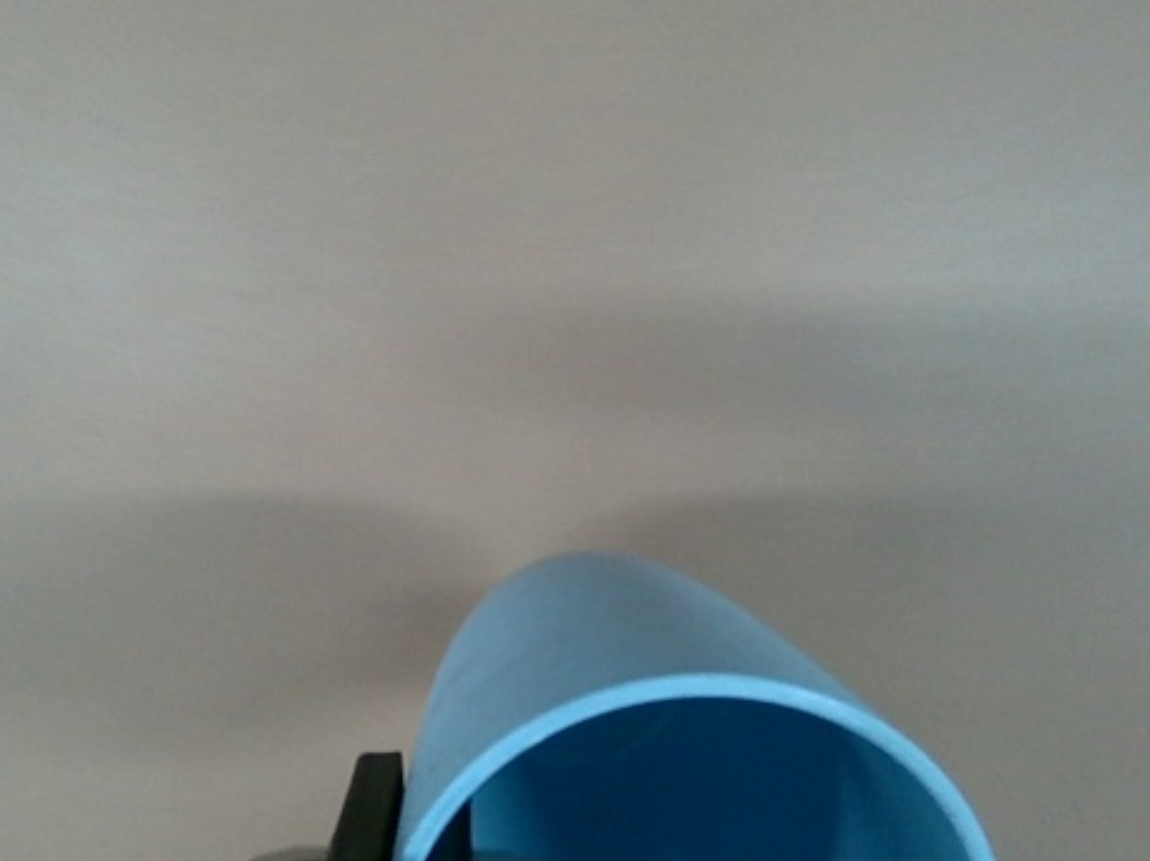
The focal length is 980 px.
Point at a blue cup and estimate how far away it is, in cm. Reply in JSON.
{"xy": [632, 733], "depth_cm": 22.9}
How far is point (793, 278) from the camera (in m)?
0.277
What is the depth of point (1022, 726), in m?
0.304
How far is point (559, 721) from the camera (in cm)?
11.3
